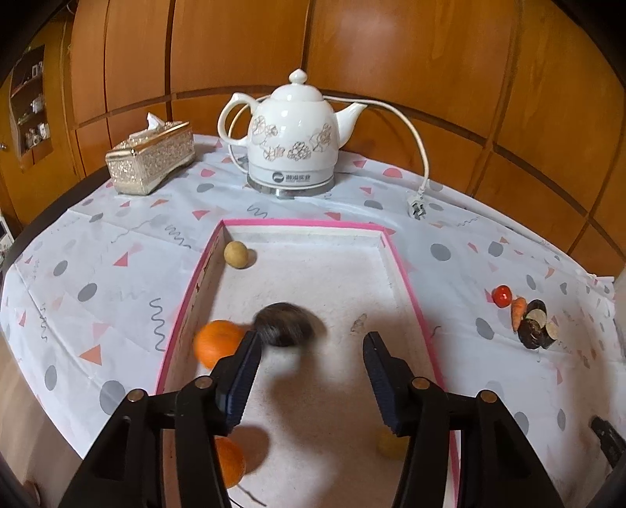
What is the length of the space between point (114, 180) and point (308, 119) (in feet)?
1.27

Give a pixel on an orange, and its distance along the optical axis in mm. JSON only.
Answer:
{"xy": [217, 342], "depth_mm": 142}

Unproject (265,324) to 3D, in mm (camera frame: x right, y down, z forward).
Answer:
(-31, 36, 162)

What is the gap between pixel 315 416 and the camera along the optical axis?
143 mm

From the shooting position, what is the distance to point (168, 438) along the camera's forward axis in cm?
10.8

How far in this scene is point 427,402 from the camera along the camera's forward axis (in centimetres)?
6.2

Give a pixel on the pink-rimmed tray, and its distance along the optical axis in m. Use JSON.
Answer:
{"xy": [403, 274], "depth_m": 0.212}

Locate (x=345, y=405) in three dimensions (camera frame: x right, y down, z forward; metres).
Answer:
(0.024, 0.093, 0.149)

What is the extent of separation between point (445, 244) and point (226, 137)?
1.216 feet

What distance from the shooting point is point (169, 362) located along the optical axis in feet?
0.44

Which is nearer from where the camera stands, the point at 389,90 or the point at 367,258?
the point at 367,258

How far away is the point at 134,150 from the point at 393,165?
47.6cm

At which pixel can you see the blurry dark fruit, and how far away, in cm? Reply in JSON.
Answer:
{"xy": [285, 323], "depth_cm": 16.2}

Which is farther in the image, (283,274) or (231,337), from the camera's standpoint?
(283,274)

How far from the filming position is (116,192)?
1.148 feet

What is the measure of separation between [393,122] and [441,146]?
0.340ft

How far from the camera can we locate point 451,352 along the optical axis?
186 millimetres

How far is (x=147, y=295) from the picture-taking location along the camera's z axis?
0.20m

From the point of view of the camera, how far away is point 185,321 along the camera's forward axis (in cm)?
16.5

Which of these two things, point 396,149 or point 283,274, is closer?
point 283,274
